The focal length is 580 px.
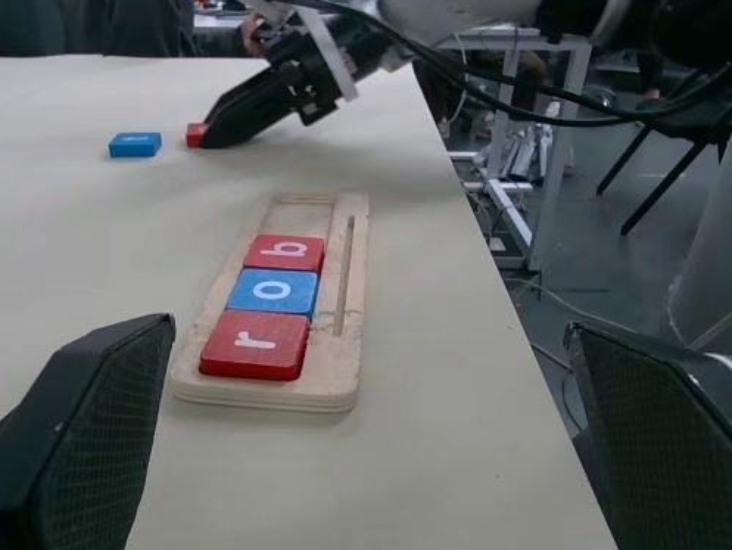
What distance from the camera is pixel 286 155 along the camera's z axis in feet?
1.252

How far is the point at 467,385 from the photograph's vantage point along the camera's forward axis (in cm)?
18.8

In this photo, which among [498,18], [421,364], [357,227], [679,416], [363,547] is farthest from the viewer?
[498,18]

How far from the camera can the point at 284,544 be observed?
131 mm

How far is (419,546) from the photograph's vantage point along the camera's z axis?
0.133 m

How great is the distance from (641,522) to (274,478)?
0.095m

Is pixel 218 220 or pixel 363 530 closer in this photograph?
pixel 363 530

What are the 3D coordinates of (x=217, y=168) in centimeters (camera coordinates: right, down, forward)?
(-9.2, -6.6, 35.7)

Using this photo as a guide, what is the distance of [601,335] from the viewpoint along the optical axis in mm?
93

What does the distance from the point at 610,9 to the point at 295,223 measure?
0.715 feet

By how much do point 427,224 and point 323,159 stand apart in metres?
0.108

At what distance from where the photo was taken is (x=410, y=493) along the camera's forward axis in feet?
0.483

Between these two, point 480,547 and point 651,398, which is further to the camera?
point 480,547

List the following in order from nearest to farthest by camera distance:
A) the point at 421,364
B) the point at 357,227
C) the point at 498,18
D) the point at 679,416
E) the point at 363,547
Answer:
the point at 679,416
the point at 363,547
the point at 421,364
the point at 357,227
the point at 498,18

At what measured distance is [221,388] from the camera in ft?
0.559

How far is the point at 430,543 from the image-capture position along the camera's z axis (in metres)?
0.134

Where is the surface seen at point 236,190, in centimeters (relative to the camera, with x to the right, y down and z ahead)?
(-7.3, -4.7, 32.6)

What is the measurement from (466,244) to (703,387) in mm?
211

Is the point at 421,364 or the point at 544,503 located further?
the point at 421,364

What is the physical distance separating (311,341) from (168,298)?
70 mm

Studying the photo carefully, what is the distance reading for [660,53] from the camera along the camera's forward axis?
0.340 meters

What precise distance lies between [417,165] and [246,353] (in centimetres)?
22.6

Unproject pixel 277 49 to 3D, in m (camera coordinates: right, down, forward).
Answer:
(-0.056, -0.141, 0.366)
